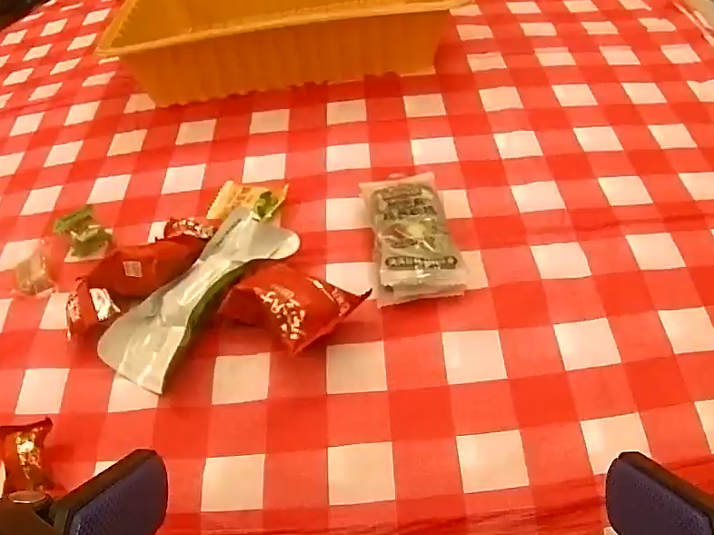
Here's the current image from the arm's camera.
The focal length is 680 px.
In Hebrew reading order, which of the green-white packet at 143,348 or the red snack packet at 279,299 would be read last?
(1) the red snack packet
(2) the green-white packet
(2) the green-white packet
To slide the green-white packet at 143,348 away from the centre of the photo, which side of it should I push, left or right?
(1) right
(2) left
(1) right
